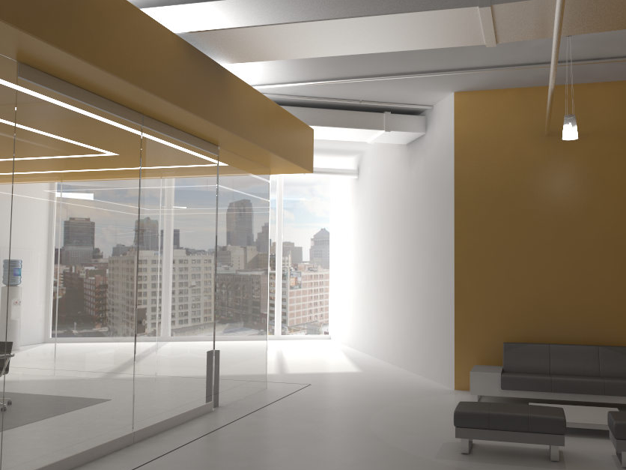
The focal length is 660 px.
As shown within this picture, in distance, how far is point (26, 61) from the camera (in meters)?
5.17

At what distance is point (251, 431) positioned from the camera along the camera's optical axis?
714 centimetres

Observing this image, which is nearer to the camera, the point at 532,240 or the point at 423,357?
the point at 532,240

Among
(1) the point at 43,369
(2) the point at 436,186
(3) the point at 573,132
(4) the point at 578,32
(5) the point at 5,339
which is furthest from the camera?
(2) the point at 436,186

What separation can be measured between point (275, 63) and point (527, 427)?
18.2 ft

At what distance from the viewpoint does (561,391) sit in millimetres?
8348

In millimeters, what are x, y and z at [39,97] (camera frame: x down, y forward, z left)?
(-1107, 5408, 2196)

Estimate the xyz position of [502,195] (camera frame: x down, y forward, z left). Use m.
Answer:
(-0.59, 9.78, -2.81)

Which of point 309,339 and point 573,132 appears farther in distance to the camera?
point 309,339

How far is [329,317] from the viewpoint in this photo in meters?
17.7

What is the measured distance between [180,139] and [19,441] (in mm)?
3614

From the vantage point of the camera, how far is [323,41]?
22.0 ft

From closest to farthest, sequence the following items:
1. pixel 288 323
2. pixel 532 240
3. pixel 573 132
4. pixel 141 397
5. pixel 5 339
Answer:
pixel 5 339, pixel 141 397, pixel 573 132, pixel 532 240, pixel 288 323

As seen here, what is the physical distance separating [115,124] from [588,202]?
659 centimetres

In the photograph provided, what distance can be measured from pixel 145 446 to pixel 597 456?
4.31m

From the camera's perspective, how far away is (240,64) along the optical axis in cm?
900

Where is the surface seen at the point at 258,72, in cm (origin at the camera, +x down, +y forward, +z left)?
(-227, 931, 76)

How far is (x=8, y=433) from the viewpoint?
5.08 m

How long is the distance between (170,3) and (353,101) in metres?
4.26

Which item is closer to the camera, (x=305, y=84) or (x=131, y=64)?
(x=131, y=64)

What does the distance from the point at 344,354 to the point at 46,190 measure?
9.62 m

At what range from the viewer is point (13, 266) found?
16.8ft

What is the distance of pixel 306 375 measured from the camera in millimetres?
11150
